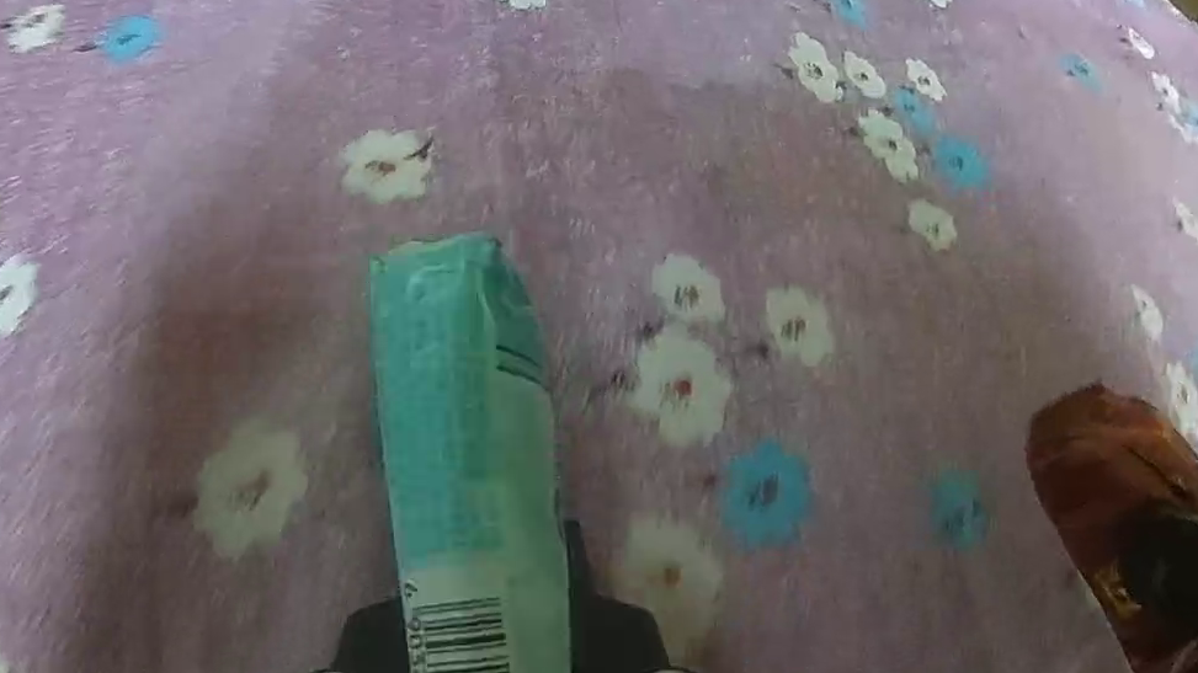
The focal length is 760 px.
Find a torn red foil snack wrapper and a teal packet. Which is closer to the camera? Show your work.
Torn red foil snack wrapper: at (1105, 460), depth: about 10.6 cm
Teal packet: at (454, 332), depth: about 8.4 cm
Compare the depths: 8.4 < 10.6
Closer: teal packet
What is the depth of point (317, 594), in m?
0.13
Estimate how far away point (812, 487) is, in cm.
15.3
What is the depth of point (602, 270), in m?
0.17
